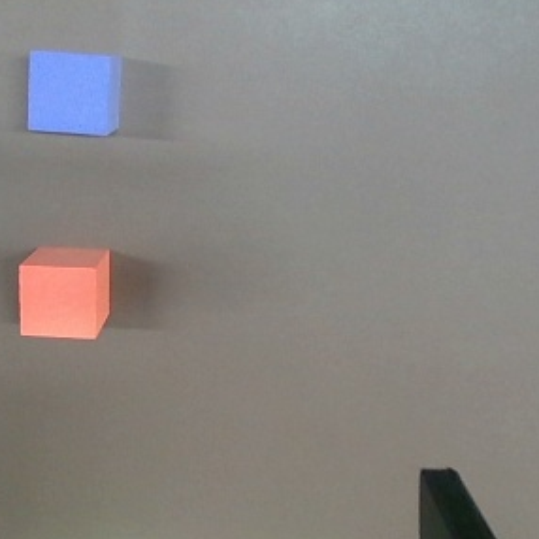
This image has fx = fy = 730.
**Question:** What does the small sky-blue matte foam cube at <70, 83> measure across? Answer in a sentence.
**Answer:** A gripper closing on the small sky-blue matte foam cube at <70, 83> needs an opening of about 2.6 in.

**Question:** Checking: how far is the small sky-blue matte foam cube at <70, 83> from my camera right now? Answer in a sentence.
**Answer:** The z-distance from the camera to the small sky-blue matte foam cube at <70, 83> is 21.4 in.

